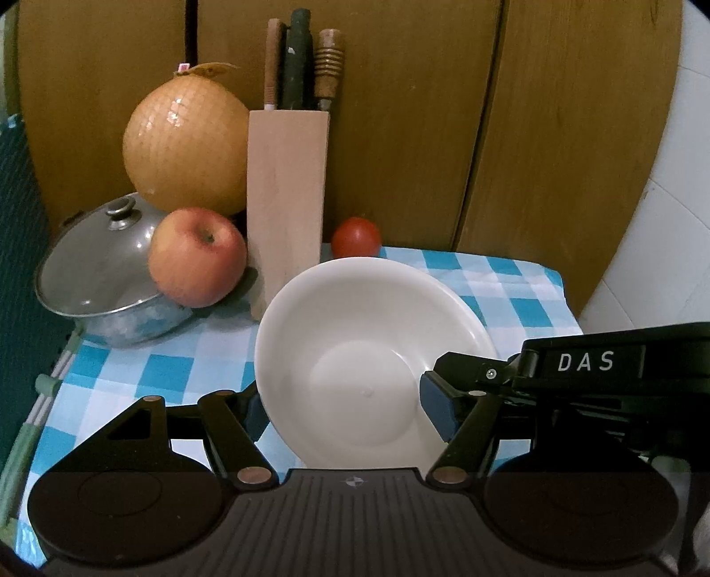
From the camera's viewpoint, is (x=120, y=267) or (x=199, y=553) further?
(x=120, y=267)

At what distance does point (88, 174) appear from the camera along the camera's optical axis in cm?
39.1

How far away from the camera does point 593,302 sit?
1.932 ft

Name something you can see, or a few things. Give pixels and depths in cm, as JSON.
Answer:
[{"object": "table", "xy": [510, 284], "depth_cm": 43.1}, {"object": "lidded pot", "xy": [102, 275], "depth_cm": 33.8}, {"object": "wooden panel", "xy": [413, 133], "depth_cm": 35.9}]

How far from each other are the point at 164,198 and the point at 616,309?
0.757 m

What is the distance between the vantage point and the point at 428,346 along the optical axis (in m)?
0.175

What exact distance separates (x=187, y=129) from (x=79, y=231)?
23.3 centimetres

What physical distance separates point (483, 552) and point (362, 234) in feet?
1.251

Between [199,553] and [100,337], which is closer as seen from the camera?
[199,553]

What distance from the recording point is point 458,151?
0.372 metres

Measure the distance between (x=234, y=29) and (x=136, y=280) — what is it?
310 mm

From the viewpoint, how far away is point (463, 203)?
0.437m

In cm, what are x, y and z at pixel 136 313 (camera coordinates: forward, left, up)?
(24.0, 18.6, -1.0)

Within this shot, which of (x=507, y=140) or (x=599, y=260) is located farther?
(x=599, y=260)

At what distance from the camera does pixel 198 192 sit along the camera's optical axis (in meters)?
0.275

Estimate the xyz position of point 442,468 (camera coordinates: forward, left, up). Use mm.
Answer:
(64, -19, -36)

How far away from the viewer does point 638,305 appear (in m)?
0.448

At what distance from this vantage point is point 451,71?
29.4 cm
